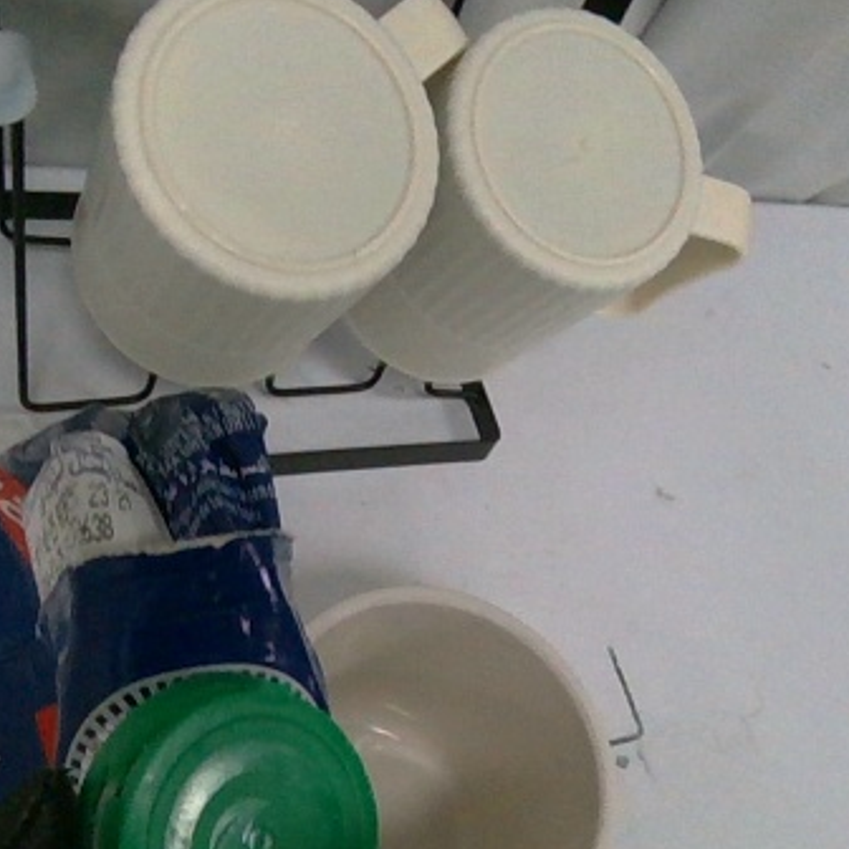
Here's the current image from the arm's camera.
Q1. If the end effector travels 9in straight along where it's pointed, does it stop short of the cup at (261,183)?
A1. no

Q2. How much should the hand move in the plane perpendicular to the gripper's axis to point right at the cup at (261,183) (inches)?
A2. left 1.4 and up 1.3

